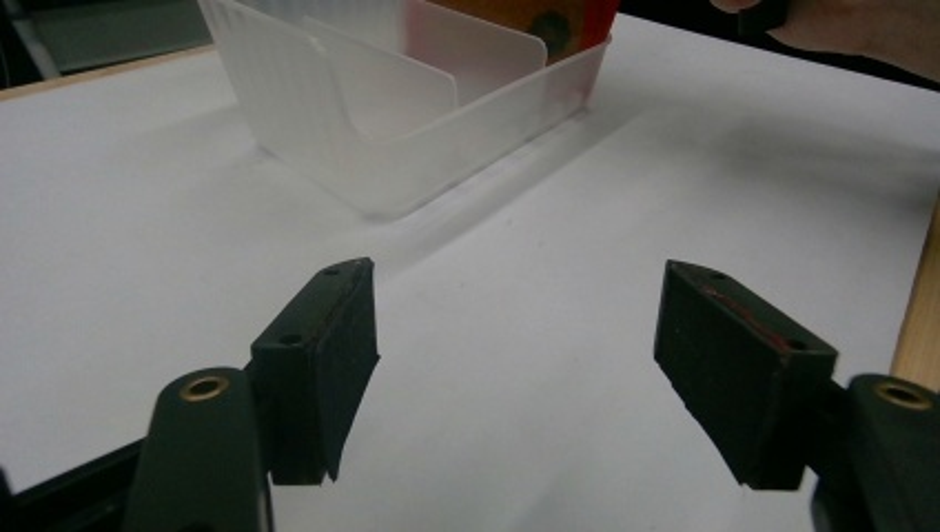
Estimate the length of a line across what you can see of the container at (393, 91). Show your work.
True span ~ 22.1 cm
Edge pixels: (242, 108), (581, 108)
Span in the image = 581 - 242 = 339 px
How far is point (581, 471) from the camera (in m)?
0.159
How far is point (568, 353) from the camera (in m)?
0.194
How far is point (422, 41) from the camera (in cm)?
33.2
